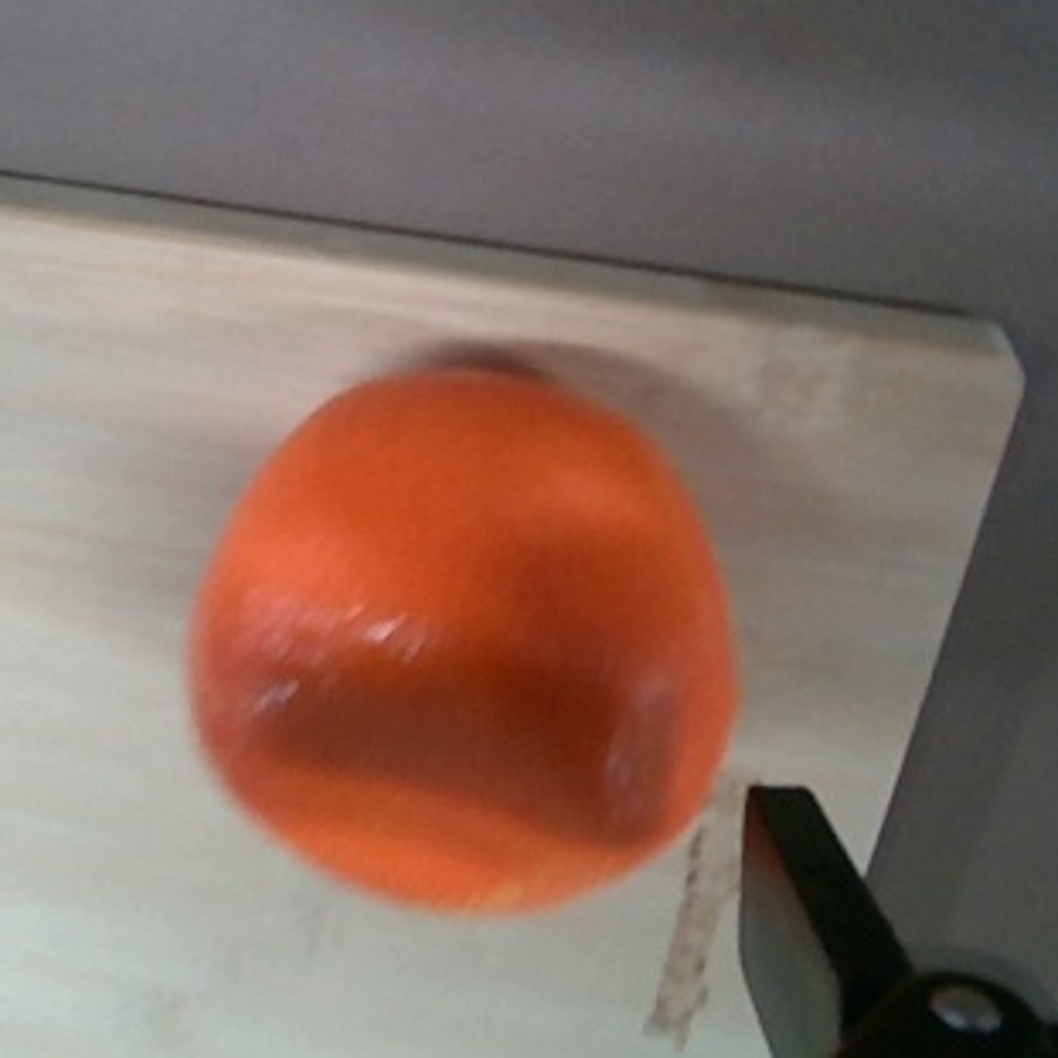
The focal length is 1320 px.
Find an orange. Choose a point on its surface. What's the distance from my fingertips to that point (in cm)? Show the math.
Where the fingertips would meet: at (356, 856), depth ≈ 16.4 cm
Orange: at (464, 668), depth ≈ 15.6 cm
Forward = object depth − fingertip depth = 15.6 − 16.4 = -0.8 cm
Right of the fingertips ≈ 1.3 cm
Down from the fingertips ≈ -2.6 cm
Distance = √(forward² + right² + down²) = √((-0.8)² + 1.3² + (-2.6)²) = 3.0 cm
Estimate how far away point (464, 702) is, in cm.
15.7
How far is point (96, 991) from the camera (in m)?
0.276
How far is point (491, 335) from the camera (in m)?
0.202
